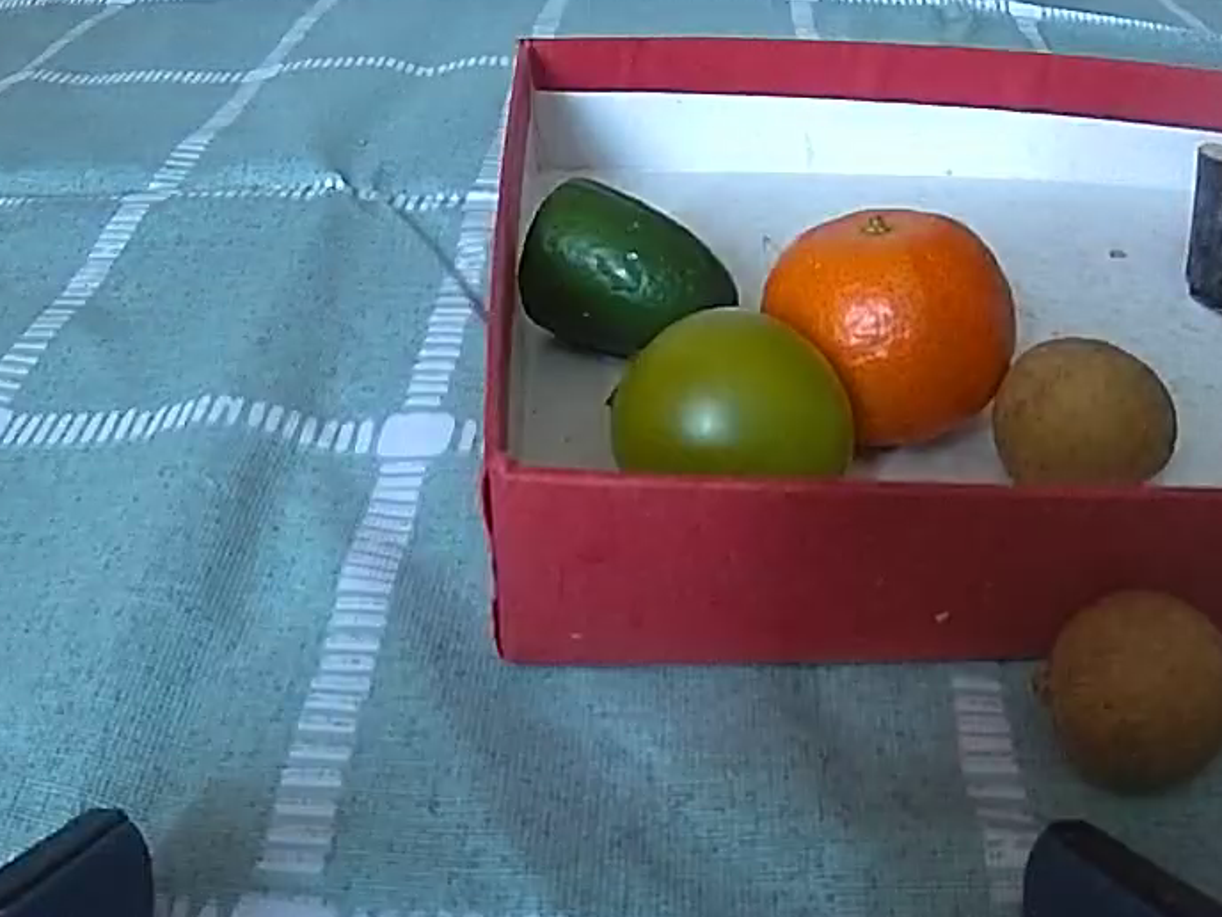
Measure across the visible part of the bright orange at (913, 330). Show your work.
Real size ≈ 4.0 cm
Edges: (833, 220), (974, 414)
Apparent size = sqrt((974 - 833)^2 + (414 - 220)^2) = 240 px
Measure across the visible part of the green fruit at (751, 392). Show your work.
Real size ≈ 3.4 cm
Edges: (615, 392), (844, 392)
Apparent size = 844 - 615 = 229 px
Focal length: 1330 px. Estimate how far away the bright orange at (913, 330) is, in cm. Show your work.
Depth = focal length * real size / apparent size = 1330 * 4.0 / 240 = 22.2 cm
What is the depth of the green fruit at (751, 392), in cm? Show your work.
Depth = focal length * real size / apparent size = 1330 * 3.4 / 229 = 19.7 cm
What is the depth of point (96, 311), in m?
0.274
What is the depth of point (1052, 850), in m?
0.131
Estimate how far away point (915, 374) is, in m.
0.209
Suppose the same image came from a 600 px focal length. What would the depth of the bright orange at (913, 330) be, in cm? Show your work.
Depth = focal length * real size / apparent size = 600 * 4.0 / 240 = 10.0 cm
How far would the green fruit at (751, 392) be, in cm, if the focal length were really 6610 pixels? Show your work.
Depth = focal length * real size / apparent size = 6610 * 3.4 / 229 = 98.1 cm
